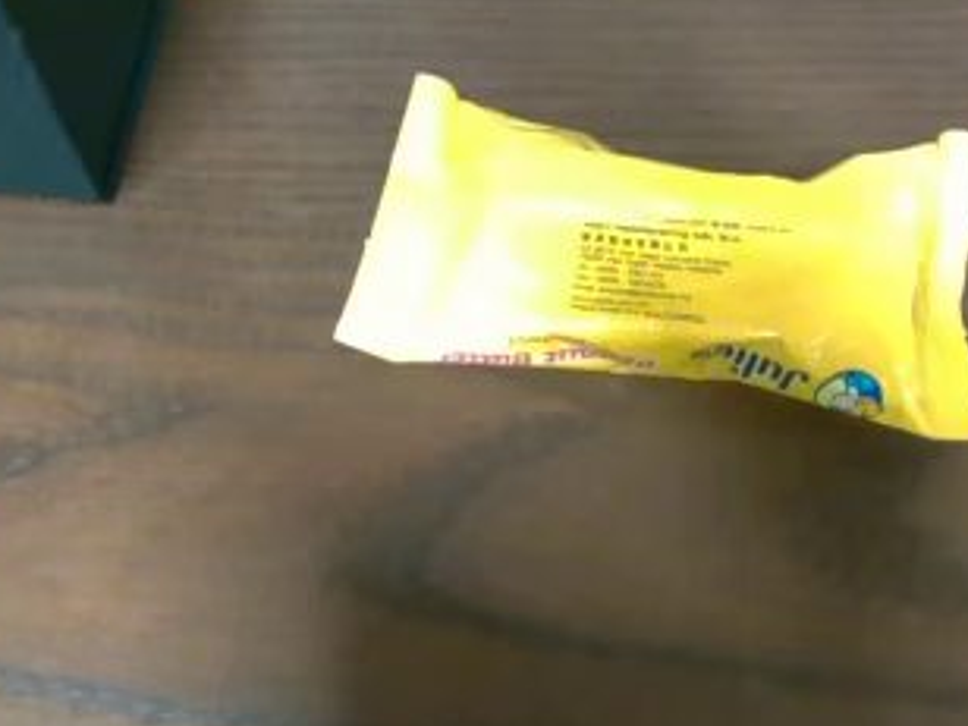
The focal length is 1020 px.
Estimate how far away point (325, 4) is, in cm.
25.3
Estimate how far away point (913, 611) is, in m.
0.200
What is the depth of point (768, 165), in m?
0.235
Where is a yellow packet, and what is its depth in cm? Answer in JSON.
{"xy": [567, 256], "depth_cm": 20.3}
